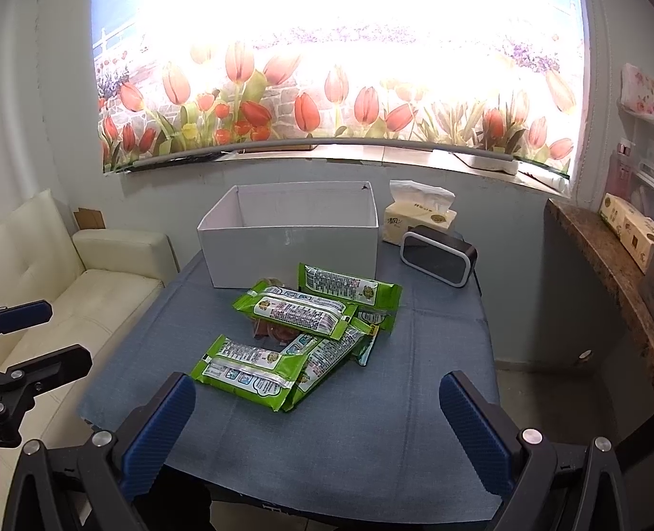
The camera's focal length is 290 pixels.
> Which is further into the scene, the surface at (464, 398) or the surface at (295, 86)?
The surface at (295, 86)
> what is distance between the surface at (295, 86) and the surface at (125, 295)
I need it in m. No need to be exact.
0.90m
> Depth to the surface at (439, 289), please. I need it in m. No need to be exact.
0.49m
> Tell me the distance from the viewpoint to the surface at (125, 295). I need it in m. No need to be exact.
0.89m
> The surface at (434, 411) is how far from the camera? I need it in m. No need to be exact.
0.30m
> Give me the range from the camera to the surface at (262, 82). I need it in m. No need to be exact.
0.61m
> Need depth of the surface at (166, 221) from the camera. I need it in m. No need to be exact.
0.96m
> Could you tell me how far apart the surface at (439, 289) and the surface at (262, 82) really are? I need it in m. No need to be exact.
0.62m
